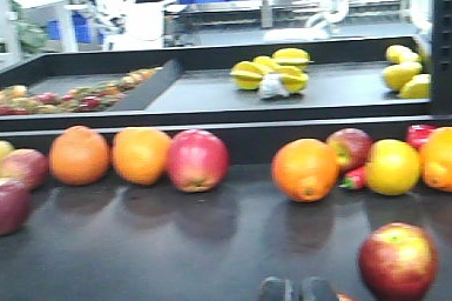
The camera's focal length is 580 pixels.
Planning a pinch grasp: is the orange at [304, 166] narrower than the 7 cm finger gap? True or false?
false
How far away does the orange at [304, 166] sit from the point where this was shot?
~32.1 in
